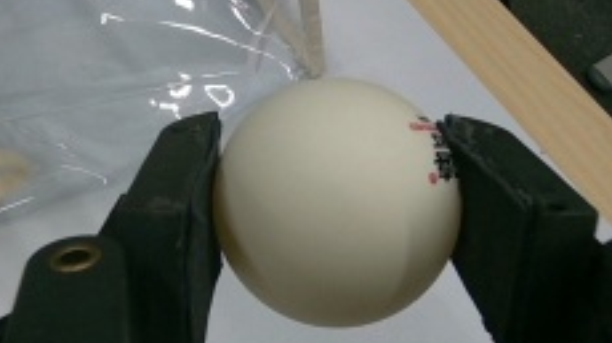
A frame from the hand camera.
### Tell me how wide the white ball located at (x=339, y=198) is. Tell me briefly.
36 mm, roughly.

### What depth would a depth sensor at the camera report for the white ball located at (x=339, y=198)? Tell me briefly.
81 mm, roughly.

### Report the depth value at the bag located at (x=51, y=35). Tell me briefly.
Depth: 350 mm.

